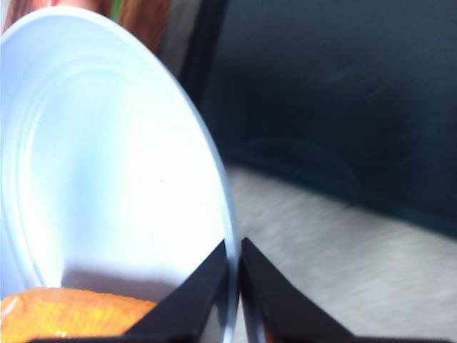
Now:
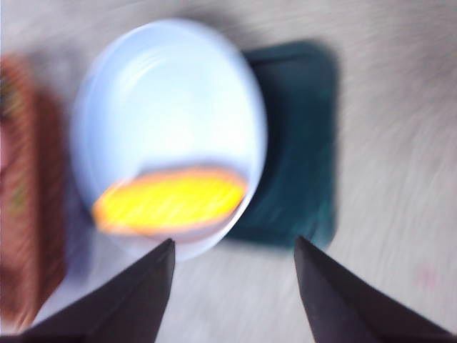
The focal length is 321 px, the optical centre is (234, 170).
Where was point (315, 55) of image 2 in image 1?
out of view
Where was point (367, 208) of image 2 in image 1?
out of view
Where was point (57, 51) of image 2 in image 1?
out of view
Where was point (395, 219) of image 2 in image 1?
out of view
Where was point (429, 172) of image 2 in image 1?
out of view
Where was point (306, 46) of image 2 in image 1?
out of view
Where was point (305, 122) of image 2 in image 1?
out of view
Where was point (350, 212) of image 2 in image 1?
out of view
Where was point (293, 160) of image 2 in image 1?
out of view
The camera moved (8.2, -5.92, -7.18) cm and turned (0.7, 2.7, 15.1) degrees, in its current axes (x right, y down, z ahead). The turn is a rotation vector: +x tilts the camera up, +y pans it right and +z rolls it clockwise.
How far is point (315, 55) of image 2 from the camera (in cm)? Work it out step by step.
Match in image 1: out of view, so can't triangulate
Depth ≈ 23.0 cm
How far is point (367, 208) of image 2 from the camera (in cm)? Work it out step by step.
Match in image 1: out of view, so can't triangulate
Depth ≈ 22.4 cm
